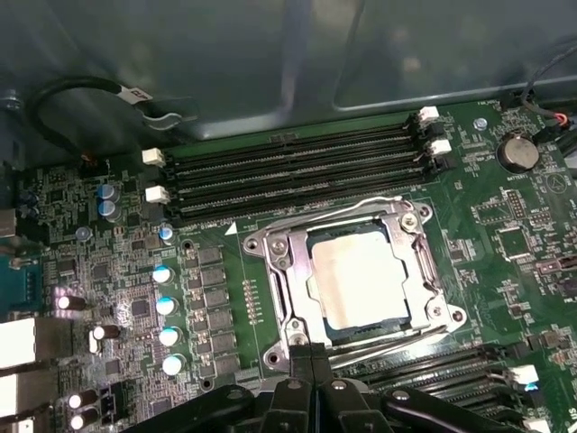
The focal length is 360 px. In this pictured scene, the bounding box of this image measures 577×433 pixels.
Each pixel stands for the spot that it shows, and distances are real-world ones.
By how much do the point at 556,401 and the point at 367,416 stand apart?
0.143 metres

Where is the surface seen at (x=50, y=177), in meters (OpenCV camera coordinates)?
(-0.124, -0.023, 0.186)

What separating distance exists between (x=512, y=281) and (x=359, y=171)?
9.9 centimetres

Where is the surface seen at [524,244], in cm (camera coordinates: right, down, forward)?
(12.9, 1.3, 19.3)

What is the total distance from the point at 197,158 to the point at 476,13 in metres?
0.145

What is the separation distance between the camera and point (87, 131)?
0.169 meters

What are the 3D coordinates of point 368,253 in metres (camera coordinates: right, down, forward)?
(0.040, 0.016, 0.177)

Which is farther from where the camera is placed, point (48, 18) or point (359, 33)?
point (359, 33)

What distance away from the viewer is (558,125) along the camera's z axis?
0.197 metres

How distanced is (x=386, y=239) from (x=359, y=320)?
0.141 ft

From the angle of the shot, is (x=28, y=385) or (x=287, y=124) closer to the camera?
(x=28, y=385)

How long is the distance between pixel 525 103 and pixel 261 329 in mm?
193

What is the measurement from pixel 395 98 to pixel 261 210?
9.9 centimetres

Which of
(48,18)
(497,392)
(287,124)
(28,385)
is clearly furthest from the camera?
(287,124)

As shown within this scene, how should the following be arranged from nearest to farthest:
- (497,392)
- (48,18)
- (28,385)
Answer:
(48,18) < (28,385) < (497,392)

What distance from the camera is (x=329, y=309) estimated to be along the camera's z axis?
0.169 m

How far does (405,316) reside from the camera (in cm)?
17.3

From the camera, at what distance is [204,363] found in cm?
16.5

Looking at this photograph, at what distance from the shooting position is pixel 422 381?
167 millimetres

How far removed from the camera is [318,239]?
0.181 meters

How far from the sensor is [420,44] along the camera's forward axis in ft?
0.531

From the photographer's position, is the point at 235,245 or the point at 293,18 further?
the point at 235,245

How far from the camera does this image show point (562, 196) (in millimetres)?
203
